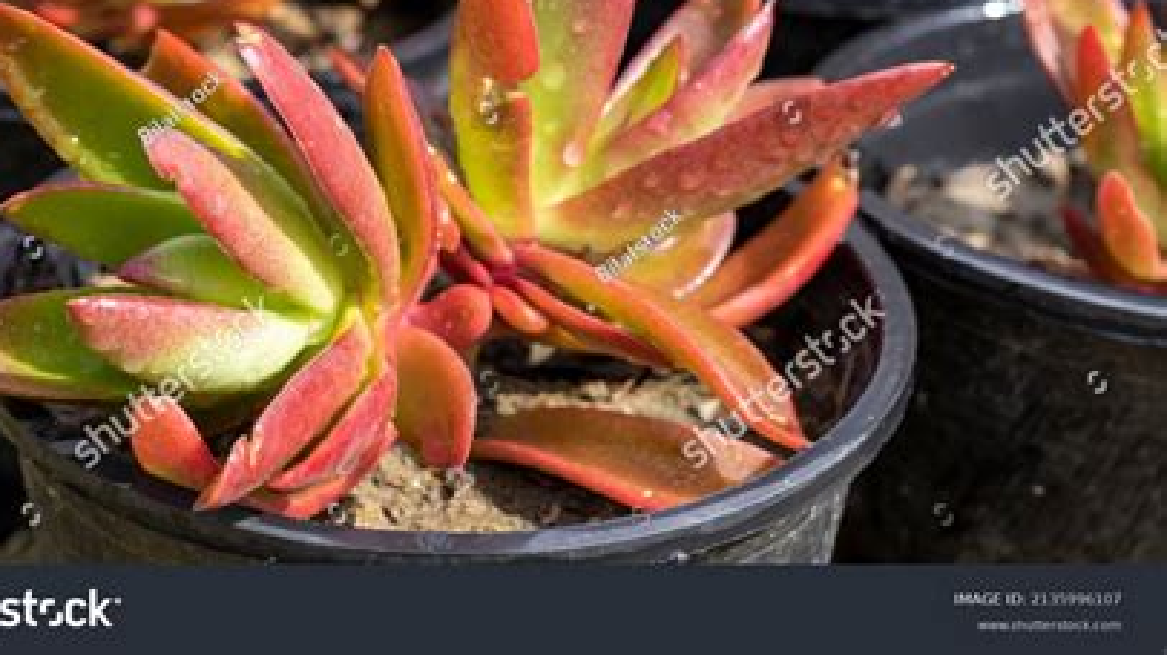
Tell me which is bigger: the fleshy leaf near (737,159) or the black plastic pot near (671,535). Answer in a sentence.
=> Comparing the fleshy leaf near (737,159) and the black plastic pot near (671,535), the one that measures more along its longest axis is the black plastic pot.
What's the spatial distance between the fleshy leaf near (737,159) and the black plastic pot near (671,535), in cm? A rough figure will do. Answer in a sentence.
=> The distance separating the fleshy leaf near (737,159) and the black plastic pot near (671,535) is roughly 8 cm.
